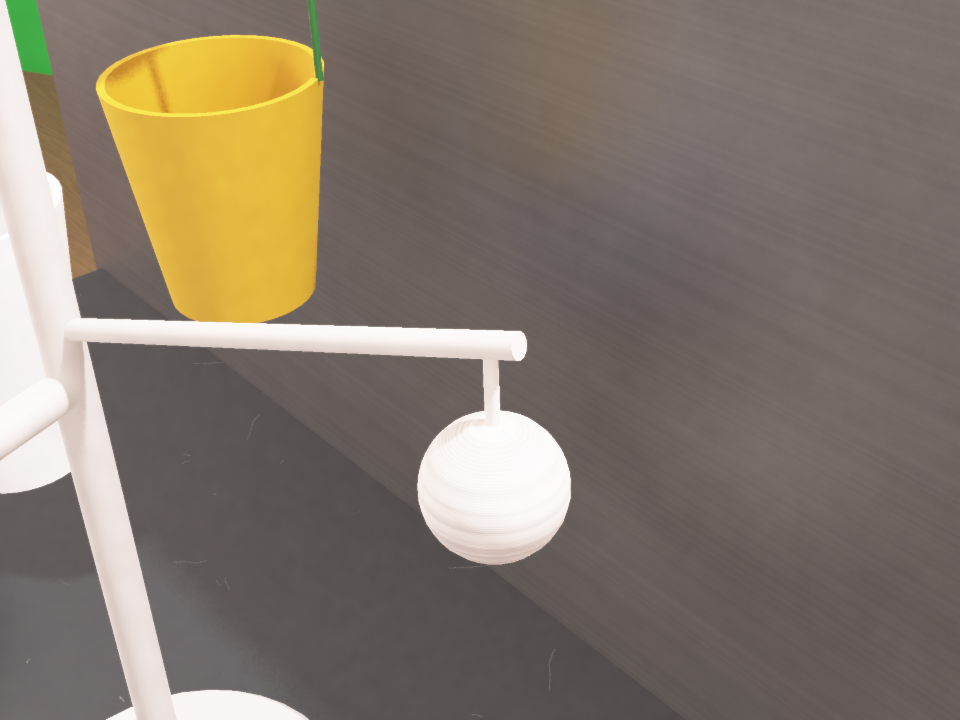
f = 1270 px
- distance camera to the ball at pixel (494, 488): 31 centimeters.
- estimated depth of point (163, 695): 48 centimeters.
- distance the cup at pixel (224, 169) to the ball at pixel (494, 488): 21 centimeters.
